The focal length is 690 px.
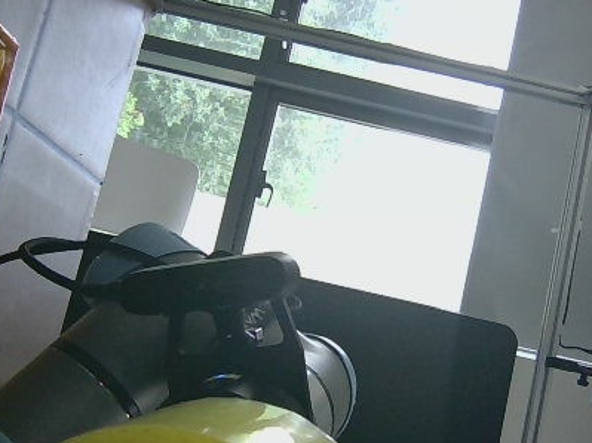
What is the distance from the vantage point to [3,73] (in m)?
0.811

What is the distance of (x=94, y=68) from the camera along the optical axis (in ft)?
4.095

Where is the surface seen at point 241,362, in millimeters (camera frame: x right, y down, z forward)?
(-31, 80, 389)

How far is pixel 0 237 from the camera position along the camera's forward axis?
1.035m

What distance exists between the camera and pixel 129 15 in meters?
1.363

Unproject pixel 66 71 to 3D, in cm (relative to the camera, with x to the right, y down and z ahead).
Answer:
(-36.3, -23.6, 113.5)

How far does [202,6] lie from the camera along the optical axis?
55.79 inches

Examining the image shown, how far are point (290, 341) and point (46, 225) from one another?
0.905 m

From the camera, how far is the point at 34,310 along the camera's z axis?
120.7cm

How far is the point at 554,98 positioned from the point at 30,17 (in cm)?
102.1

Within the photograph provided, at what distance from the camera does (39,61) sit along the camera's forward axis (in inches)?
40.98

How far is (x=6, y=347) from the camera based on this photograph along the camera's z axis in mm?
1123

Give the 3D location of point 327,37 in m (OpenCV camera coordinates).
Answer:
(0.064, -0.371, 1.416)

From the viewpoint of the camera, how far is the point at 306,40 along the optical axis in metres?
1.416
